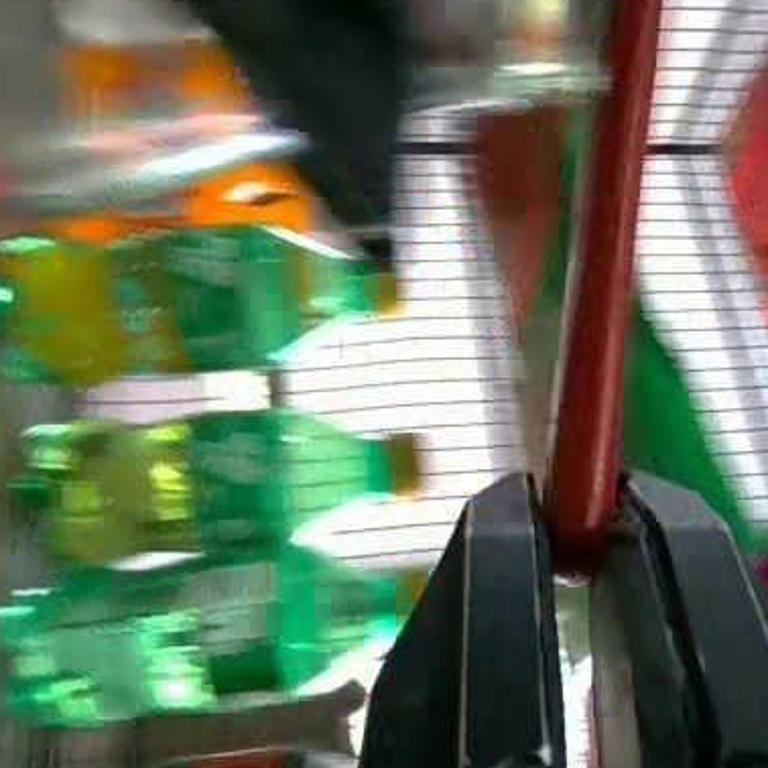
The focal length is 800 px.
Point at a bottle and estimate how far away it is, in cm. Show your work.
Pixel: (220, 484)
Edge pixels: (21, 497), (419, 472)
Apparent size = √((419 − 21)² + (497 − 472)²) = 399 px
Physical size ≈ 15.8 cm
Depth = focal length × physical size / apparent size = 800 × 15.8 / 399 = 31.7 cm
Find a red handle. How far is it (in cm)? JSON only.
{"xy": [600, 297], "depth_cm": 8.6}
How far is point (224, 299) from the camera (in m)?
0.303
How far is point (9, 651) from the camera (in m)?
0.286
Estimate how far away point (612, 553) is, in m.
0.081
